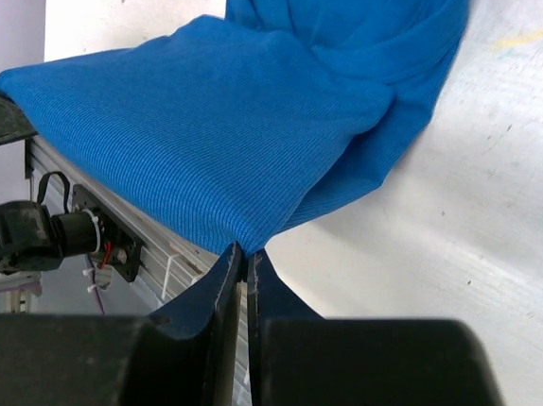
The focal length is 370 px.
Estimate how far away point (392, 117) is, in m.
0.229
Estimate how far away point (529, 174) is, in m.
0.194
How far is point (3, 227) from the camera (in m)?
0.432
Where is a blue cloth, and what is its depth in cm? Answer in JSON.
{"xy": [241, 126], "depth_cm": 18.6}
